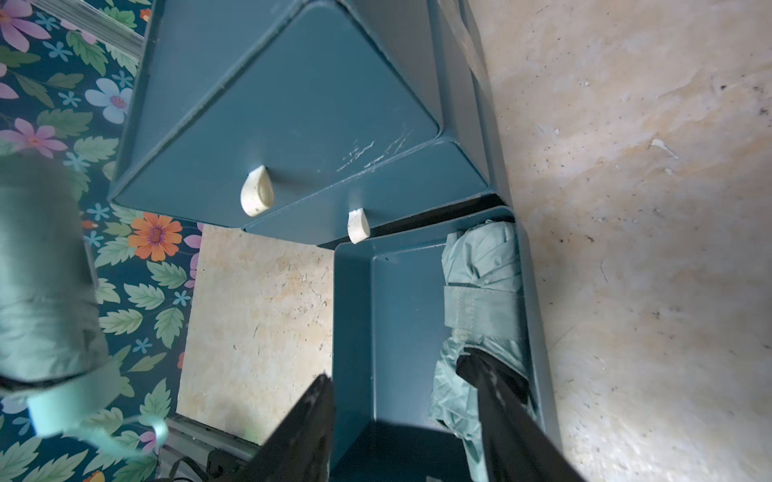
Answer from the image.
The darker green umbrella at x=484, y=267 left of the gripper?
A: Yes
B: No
B: No
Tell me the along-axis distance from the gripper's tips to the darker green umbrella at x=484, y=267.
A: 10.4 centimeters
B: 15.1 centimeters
A: 10.4 centimeters
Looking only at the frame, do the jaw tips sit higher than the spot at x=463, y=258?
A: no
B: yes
A: no
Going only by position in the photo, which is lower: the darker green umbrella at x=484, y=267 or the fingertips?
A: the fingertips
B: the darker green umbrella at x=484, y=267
A: the fingertips
